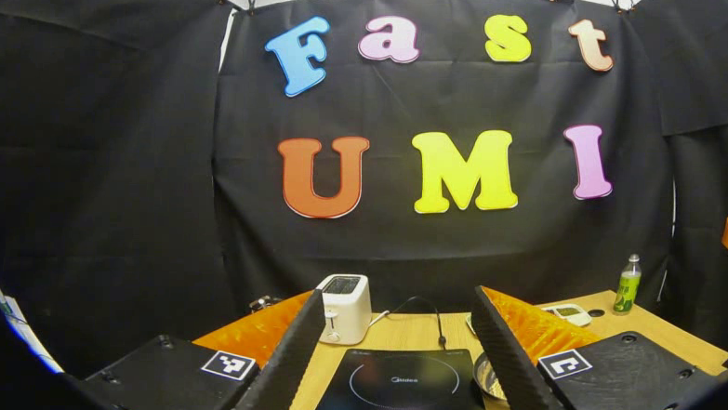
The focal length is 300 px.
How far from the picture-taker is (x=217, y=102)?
958 mm

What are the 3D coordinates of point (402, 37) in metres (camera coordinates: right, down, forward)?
(0.122, -0.681, 0.906)

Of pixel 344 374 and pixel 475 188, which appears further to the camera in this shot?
pixel 475 188

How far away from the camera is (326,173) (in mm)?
951

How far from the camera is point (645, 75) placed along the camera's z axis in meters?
0.668

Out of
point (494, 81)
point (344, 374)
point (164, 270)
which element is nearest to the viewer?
point (344, 374)

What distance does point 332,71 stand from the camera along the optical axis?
93.4cm

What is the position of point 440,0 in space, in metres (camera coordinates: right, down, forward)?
(0.276, -0.908, 0.878)

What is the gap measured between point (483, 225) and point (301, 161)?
633 millimetres

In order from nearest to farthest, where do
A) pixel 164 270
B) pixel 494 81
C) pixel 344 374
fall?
pixel 344 374, pixel 164 270, pixel 494 81

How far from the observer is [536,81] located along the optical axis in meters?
0.860

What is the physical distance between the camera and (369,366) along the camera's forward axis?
51.4cm

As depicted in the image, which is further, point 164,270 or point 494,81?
point 494,81

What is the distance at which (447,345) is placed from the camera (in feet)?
2.086

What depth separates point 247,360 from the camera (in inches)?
3.18

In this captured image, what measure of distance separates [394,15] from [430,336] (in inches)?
47.98

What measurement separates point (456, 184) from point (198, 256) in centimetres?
89.0

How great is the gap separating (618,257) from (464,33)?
1.107 meters

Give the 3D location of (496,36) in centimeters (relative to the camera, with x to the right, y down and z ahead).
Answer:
(49.0, -71.4, 86.7)

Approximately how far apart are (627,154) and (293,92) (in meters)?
1.244

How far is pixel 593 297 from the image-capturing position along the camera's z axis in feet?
2.223

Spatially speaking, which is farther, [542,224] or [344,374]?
[542,224]

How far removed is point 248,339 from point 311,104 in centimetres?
96.3
